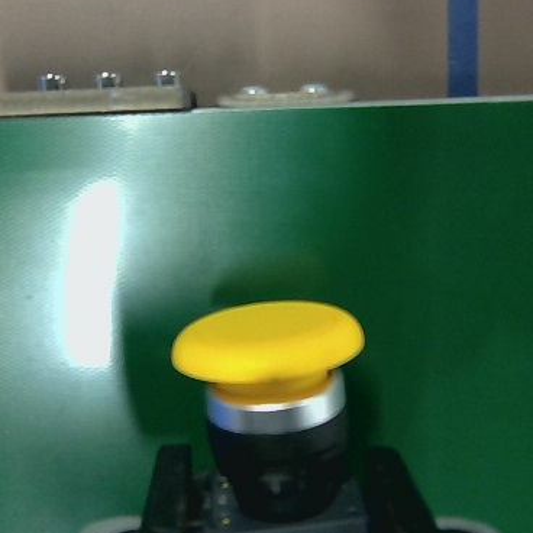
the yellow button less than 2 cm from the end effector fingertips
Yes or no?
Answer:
No.
